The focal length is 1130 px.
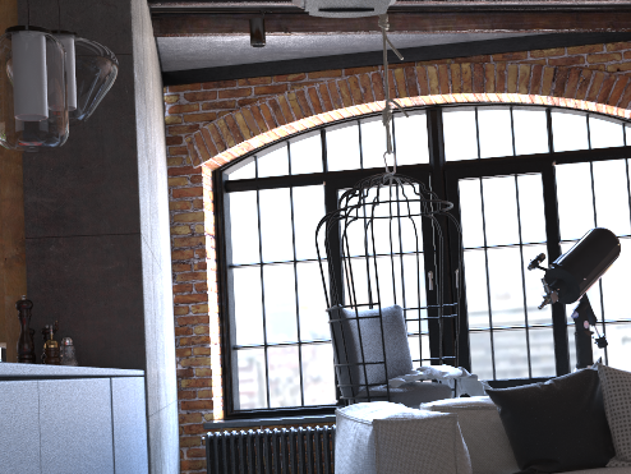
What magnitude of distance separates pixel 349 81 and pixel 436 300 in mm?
1463

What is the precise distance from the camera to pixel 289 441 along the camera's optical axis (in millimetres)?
6634

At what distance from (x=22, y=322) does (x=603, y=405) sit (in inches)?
81.1

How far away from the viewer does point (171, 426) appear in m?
6.01

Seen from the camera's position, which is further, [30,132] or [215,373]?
[215,373]

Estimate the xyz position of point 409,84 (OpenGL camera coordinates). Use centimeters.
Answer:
(58, 93, -693)

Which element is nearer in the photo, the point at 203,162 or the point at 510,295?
the point at 203,162

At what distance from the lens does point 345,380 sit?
17.5ft

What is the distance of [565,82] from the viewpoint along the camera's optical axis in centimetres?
673

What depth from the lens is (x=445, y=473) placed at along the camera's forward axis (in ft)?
10.9

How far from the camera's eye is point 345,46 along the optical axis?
6879 millimetres

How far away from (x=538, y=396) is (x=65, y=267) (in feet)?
5.79

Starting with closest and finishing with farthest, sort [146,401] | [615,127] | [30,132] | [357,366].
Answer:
[30,132], [146,401], [357,366], [615,127]

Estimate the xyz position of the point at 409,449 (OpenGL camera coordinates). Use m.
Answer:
(0.28, -0.62, -3.31)

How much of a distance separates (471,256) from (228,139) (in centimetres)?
3799

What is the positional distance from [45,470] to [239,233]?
43.5 metres

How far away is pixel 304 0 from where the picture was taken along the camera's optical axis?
4.36 m

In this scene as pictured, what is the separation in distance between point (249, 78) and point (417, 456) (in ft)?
14.0

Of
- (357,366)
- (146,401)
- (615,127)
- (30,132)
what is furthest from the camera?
(615,127)

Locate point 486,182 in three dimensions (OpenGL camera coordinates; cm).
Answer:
(678, 219, -4472)

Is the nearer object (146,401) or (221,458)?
(146,401)

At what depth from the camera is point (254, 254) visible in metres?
45.1

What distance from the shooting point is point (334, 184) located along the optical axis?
727cm
